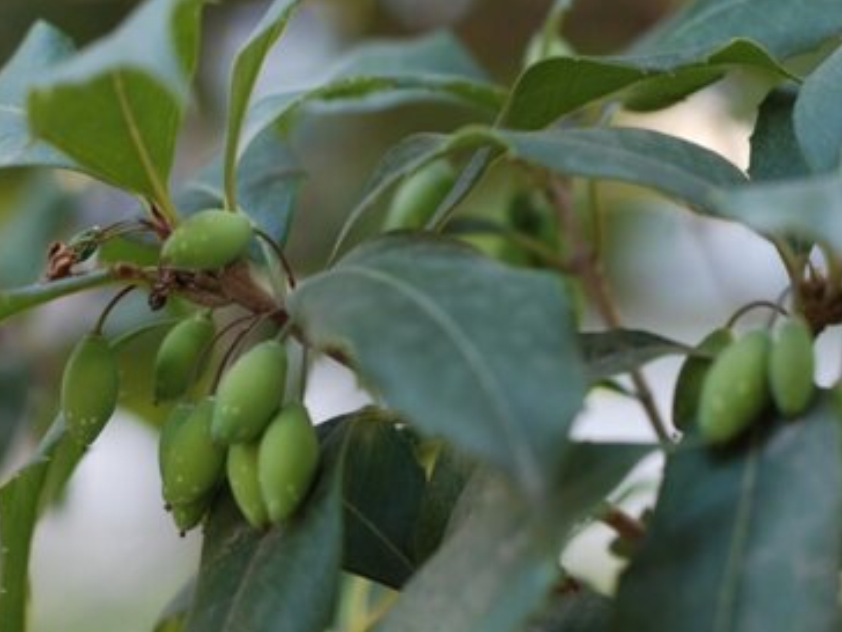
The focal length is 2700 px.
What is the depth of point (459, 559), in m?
0.308
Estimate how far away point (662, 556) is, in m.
0.310
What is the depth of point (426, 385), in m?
0.294
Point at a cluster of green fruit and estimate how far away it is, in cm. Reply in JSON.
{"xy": [232, 434], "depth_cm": 33.9}
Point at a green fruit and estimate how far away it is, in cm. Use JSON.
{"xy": [734, 387], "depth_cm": 31.3}
